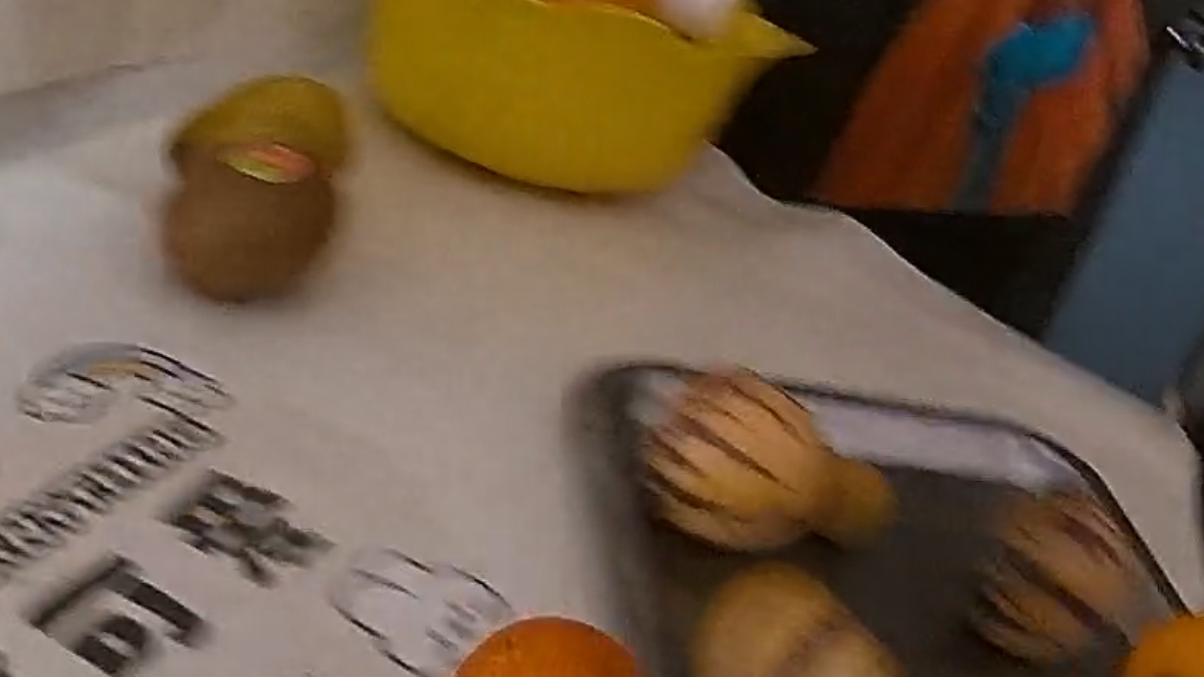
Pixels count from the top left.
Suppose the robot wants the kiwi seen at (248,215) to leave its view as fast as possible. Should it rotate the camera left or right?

right

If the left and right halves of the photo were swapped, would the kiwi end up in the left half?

no

